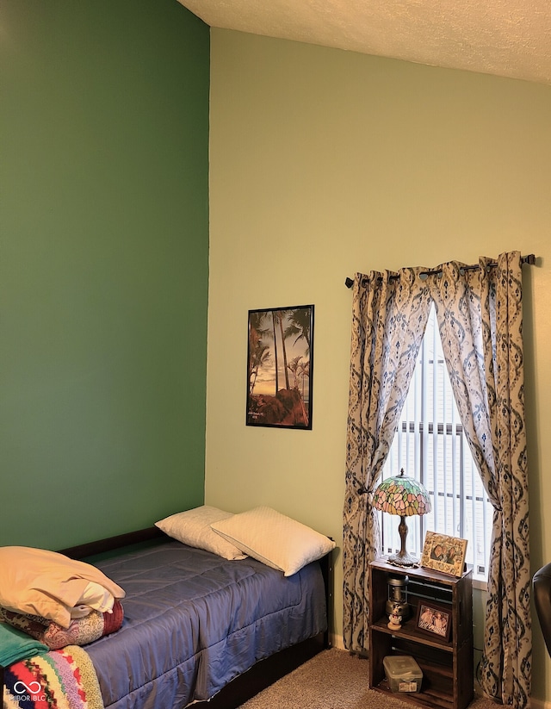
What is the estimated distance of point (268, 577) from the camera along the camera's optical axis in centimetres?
296

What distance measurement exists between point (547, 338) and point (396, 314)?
2.46 feet

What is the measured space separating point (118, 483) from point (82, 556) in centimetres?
44

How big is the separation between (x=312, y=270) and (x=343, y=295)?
27 cm

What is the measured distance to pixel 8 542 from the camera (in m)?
2.80

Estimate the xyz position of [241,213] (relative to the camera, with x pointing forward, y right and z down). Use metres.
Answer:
(3.89, -0.22, -0.93)

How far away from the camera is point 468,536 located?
2965 millimetres

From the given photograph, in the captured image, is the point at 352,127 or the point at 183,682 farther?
the point at 352,127

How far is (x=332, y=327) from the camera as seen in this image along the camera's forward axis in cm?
344

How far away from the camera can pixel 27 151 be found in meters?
2.95

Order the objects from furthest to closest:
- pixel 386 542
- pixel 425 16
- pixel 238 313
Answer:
pixel 238 313, pixel 386 542, pixel 425 16

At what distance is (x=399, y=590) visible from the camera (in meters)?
2.96

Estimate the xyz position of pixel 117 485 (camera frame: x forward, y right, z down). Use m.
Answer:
(3.36, -0.90, 0.75)

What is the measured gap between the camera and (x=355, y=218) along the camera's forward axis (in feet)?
11.1

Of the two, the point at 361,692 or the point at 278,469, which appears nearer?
the point at 361,692

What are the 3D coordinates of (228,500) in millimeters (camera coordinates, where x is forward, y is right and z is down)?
(3838, -305, 947)

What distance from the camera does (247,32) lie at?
12.6 ft

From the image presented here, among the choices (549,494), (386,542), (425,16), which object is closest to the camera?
(425,16)

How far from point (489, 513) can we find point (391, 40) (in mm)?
2295

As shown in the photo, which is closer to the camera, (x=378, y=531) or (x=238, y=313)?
(x=378, y=531)

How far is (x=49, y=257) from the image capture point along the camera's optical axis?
304 centimetres

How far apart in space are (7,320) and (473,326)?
7.40 ft

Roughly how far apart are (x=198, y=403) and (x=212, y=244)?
109 cm
